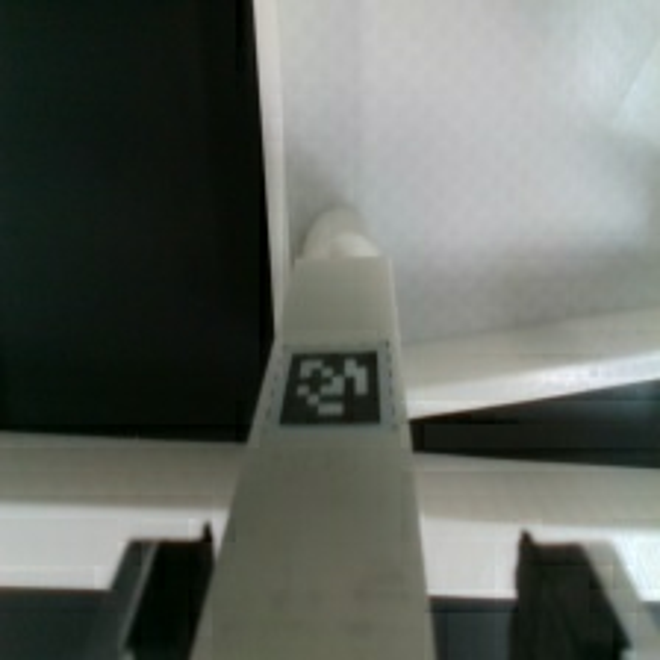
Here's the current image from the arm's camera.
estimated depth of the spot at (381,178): 18.1 centimeters.
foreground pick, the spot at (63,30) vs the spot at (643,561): The spot at (63,30).
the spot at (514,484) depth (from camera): 20.0 centimeters.
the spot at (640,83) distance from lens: 18.2 centimeters.
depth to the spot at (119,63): 16.7 centimeters.
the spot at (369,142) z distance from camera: 17.7 centimeters.
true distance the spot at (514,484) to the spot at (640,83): 10.3 centimeters.
